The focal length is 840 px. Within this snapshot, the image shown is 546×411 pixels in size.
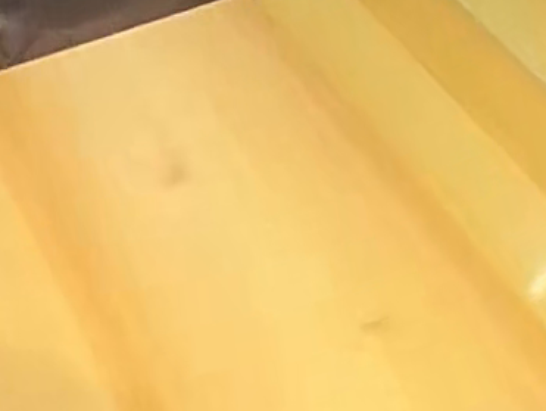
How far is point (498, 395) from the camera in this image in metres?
0.30

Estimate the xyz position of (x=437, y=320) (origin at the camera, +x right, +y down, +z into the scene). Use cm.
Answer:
(6.2, 4.3, 31.7)

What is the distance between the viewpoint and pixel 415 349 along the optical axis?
31.1 cm

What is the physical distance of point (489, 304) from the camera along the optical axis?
1.054 ft

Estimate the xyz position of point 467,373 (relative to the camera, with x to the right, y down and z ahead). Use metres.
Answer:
(0.070, 0.061, 0.309)

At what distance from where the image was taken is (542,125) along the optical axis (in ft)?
1.32

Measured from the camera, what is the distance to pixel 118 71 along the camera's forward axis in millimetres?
383

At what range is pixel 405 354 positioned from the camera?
31.1cm

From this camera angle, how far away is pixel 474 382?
307 millimetres

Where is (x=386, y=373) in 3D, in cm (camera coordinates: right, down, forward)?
(4.1, 6.1, 31.0)

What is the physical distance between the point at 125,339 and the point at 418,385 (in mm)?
109

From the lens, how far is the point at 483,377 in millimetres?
308

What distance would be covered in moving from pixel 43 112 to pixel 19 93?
0.01 meters

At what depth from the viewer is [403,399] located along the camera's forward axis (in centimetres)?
30.5
